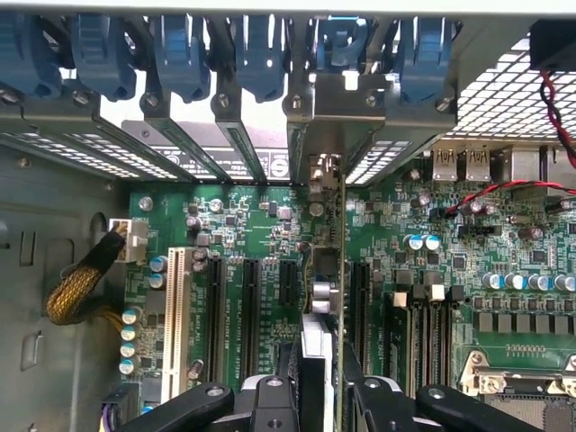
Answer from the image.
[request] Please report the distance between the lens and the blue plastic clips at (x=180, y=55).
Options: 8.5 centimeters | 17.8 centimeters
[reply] 8.5 centimeters
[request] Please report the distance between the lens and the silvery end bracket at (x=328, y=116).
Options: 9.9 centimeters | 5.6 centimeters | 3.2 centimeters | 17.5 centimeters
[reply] 9.9 centimeters
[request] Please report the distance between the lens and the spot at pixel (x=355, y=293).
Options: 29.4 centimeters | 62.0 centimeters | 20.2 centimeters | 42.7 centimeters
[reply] 20.2 centimeters
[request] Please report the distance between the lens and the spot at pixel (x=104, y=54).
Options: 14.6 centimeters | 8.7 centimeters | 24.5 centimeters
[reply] 8.7 centimeters
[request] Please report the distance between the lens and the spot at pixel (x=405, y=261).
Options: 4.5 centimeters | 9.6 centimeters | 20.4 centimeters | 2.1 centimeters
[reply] 20.4 centimeters
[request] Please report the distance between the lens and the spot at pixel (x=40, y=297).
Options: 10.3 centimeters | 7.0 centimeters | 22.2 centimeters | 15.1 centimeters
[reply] 15.1 centimeters
